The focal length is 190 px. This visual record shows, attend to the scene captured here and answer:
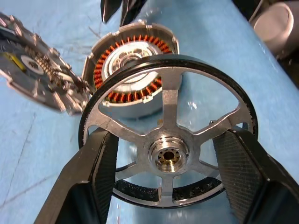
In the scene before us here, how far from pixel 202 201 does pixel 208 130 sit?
4.8 cm

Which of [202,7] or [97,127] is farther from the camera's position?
[202,7]

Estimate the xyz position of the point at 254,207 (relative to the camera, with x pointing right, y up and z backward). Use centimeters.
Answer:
(3.7, -3.3, -6.4)

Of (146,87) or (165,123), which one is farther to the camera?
(146,87)

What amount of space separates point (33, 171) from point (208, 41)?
0.707 ft

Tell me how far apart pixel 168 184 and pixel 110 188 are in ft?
0.11

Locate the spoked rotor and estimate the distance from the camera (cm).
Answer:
[168, 139], 8.7 cm

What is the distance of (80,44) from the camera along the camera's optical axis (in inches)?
9.28

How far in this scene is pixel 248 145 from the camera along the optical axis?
7.2 cm

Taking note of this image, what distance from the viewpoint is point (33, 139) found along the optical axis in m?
0.19

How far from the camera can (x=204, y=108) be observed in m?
0.16

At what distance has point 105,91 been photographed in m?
0.08

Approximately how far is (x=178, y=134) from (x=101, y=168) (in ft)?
0.12

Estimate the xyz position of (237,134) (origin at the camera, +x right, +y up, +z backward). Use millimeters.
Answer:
(37, -9, -78)

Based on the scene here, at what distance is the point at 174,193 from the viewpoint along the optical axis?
11.0cm

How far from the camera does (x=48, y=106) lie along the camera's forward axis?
96mm

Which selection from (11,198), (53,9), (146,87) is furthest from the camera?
(53,9)

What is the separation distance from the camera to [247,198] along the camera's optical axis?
2.63 inches
